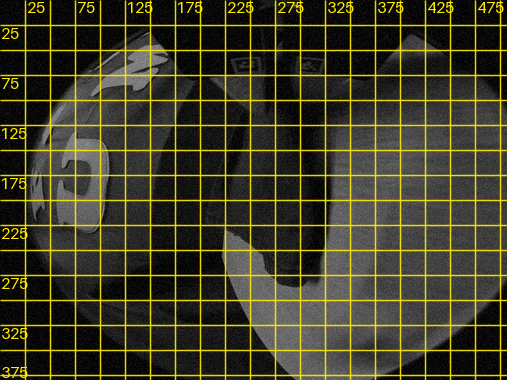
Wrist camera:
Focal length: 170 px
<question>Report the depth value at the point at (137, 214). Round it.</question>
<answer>12 inches</answer>
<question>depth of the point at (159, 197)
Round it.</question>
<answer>13 inches</answer>
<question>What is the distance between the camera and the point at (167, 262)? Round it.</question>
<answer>13 inches</answer>
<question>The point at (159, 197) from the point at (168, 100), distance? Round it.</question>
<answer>10 inches</answer>
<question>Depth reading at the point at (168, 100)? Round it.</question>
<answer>13 inches</answer>
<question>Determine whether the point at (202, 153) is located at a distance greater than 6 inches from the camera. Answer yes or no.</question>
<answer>yes</answer>
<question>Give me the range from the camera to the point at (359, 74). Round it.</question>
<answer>2 inches</answer>
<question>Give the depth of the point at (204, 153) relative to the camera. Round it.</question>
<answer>15 inches</answer>
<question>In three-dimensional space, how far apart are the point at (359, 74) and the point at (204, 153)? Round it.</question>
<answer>14 inches</answer>
